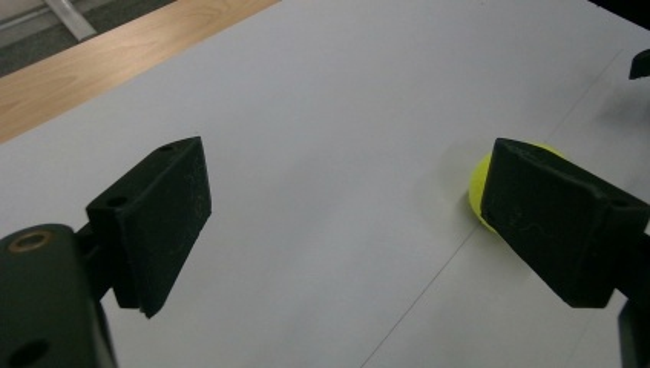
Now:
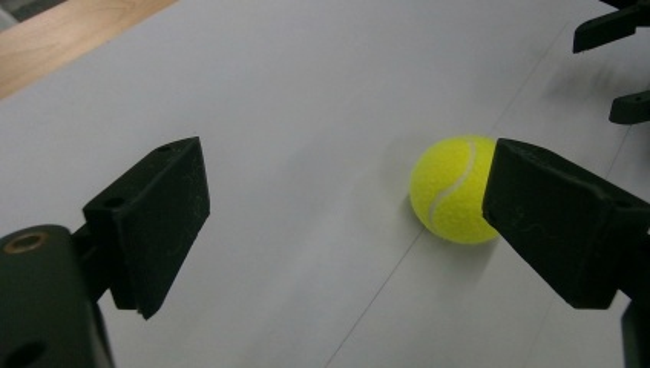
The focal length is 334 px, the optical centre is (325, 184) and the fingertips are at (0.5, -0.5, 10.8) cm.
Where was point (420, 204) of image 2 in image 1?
[475, 201]
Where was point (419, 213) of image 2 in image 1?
[475, 210]
